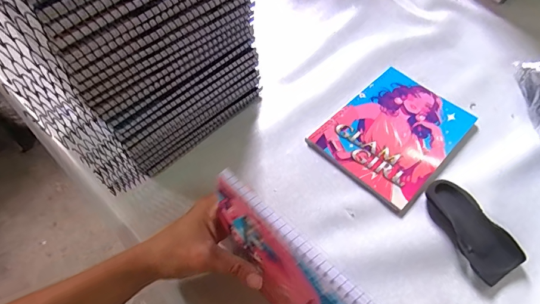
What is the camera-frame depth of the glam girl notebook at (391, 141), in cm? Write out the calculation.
Edge pixels: (351, 99), (442, 169)
Physical size across the line of sight ~ 15.8 cm
Size in pixels = sqrt((442 - 351)**2 + (169 - 99)**2) = 115 px
Focal length ~ 360 px
Depth = focal length * physical size / size in pixels = 360 * 15.8 / 115 = 49.5 cm
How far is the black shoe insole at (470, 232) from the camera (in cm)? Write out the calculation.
Edge pixels: (436, 180), (507, 274)
Physical size across the line of sight ~ 13.5 cm
Size in pixels = sqrt((507 - 436)**2 + (274 - 180)**2) = 118 px
Depth = focal length * physical size / size in pixels = 360 * 13.5 / 118 = 41.2 cm
